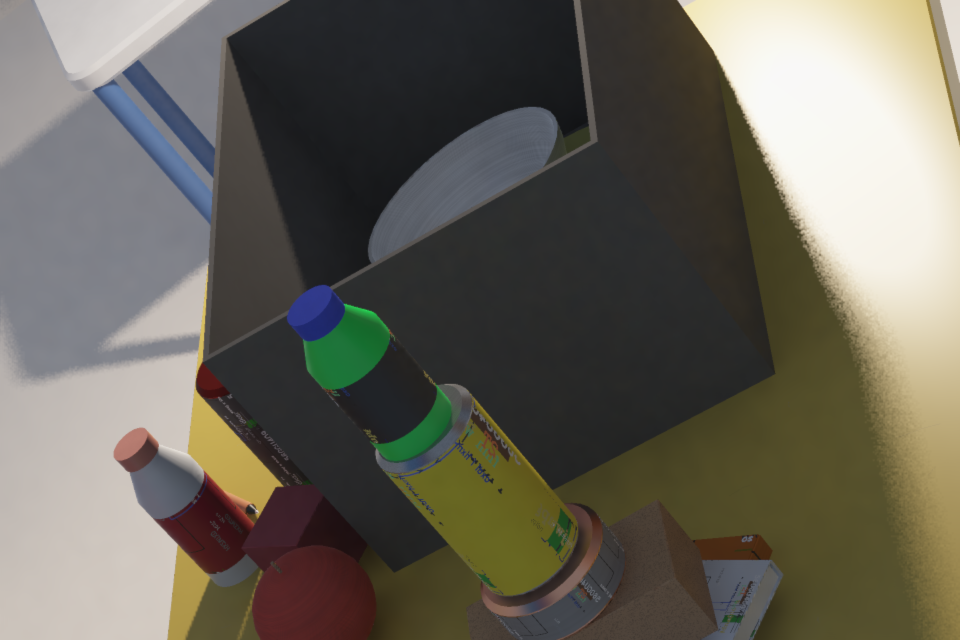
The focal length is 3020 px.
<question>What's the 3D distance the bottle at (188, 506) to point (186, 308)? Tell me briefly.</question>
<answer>Around 6.1 ft.</answer>
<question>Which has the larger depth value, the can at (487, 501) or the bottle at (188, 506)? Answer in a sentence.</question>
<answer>That's the bottle.</answer>
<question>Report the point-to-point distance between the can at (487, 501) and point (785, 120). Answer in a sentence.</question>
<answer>The distance is about 1.8 ft.</answer>
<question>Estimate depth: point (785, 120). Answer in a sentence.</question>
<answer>I'd say 7.1 ft.</answer>
